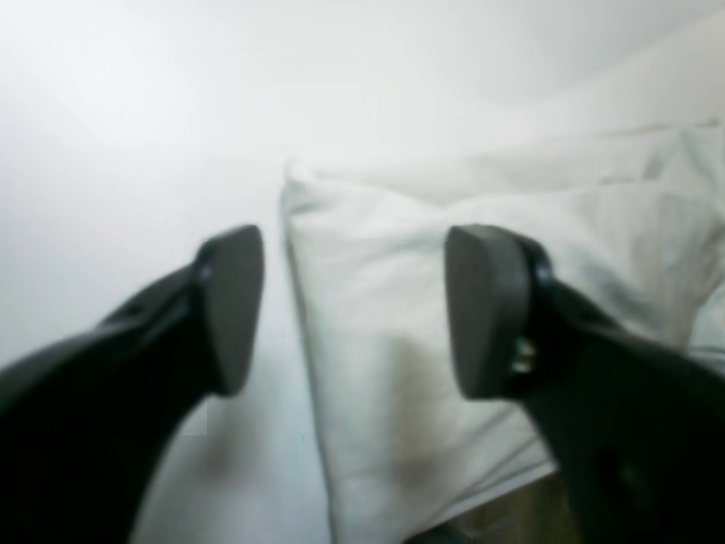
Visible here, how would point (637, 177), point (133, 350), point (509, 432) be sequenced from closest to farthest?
point (133, 350), point (509, 432), point (637, 177)

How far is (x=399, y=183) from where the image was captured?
0.690 ft

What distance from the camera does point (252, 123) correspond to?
176 millimetres

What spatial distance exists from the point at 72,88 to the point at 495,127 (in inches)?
8.25

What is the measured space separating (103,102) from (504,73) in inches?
8.54

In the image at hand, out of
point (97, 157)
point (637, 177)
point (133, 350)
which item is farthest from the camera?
point (637, 177)

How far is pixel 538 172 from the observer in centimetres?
25.7

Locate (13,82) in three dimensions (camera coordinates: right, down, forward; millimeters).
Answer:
(-120, -65, 139)

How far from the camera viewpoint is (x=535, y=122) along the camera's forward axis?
26.4 cm

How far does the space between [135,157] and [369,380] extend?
0.135 metres

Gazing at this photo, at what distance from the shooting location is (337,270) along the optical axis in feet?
0.610

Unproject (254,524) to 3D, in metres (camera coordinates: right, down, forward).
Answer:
(-0.046, 0.109, 0.174)

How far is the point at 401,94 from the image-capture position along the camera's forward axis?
0.214m

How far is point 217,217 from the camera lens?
0.554 feet

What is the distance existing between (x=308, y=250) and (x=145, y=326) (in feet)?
0.371

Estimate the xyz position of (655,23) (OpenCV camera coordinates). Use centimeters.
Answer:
(24.2, -20.5, 33.9)

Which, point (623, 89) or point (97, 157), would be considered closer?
point (97, 157)

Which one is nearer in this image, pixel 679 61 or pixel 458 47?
pixel 458 47

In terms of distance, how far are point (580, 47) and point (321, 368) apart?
28.4 centimetres

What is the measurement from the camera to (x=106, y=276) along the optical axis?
15.0cm

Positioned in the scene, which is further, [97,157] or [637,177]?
[637,177]

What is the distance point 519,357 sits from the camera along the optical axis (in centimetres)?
8.6
